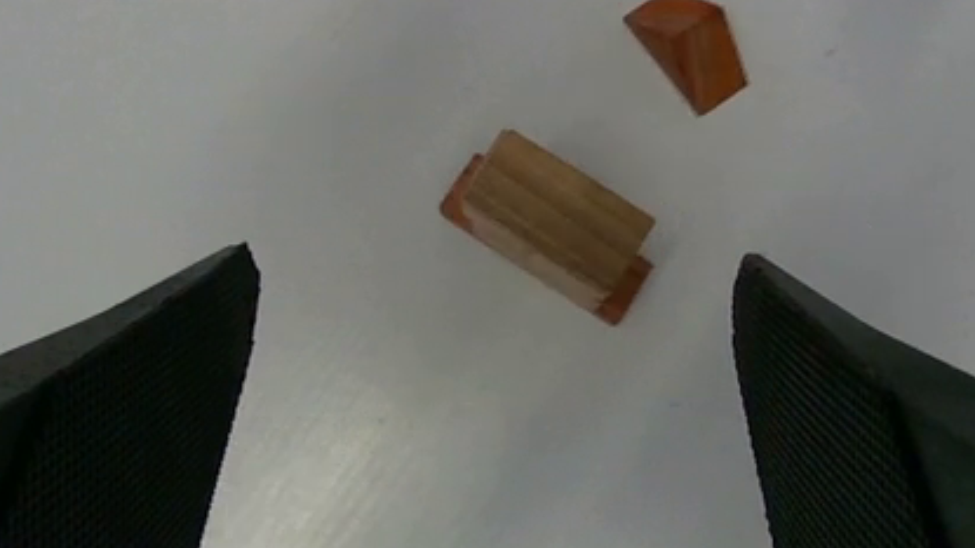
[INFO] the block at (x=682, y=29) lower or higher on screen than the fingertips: higher
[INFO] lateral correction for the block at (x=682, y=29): right
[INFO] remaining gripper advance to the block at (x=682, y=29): 21.6 cm
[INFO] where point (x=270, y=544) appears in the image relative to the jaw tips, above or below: below
